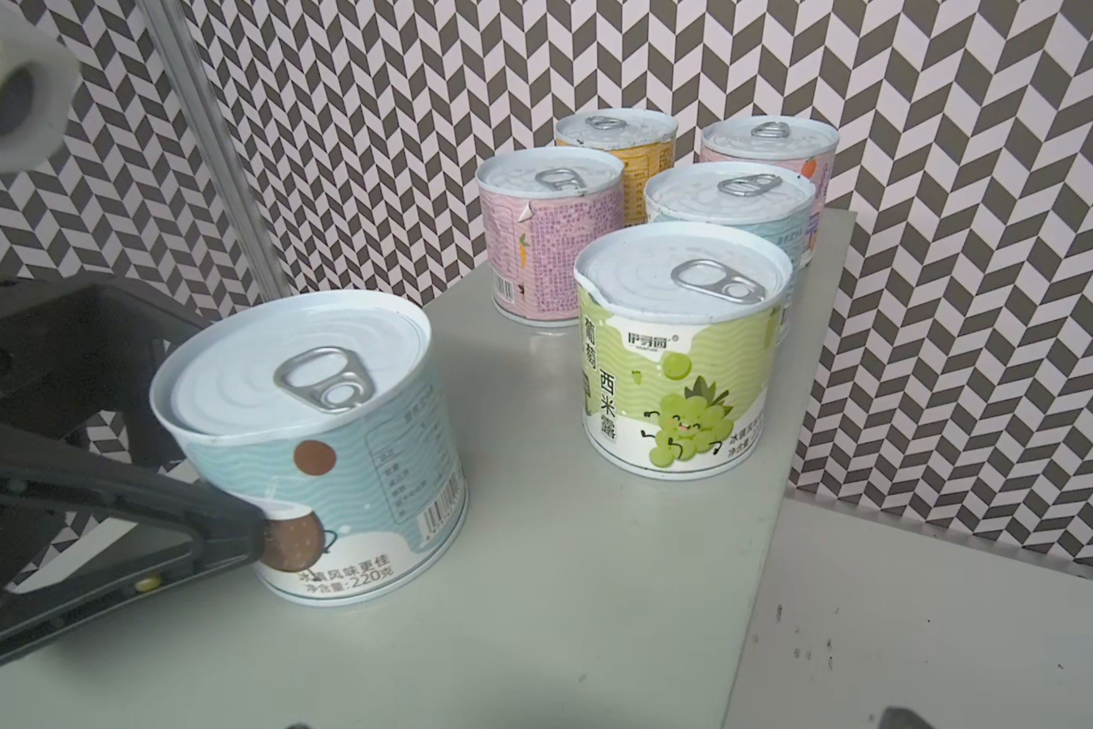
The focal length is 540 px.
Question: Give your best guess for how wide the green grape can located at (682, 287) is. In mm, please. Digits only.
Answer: 66

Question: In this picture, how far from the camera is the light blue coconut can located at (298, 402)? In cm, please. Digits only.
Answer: 14.8

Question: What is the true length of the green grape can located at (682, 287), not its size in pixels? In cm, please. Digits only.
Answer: 9.6

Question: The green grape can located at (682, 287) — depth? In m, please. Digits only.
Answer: 0.180

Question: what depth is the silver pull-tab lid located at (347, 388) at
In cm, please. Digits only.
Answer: 15.4

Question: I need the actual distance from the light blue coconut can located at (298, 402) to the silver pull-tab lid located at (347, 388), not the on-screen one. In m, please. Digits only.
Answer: 0.013

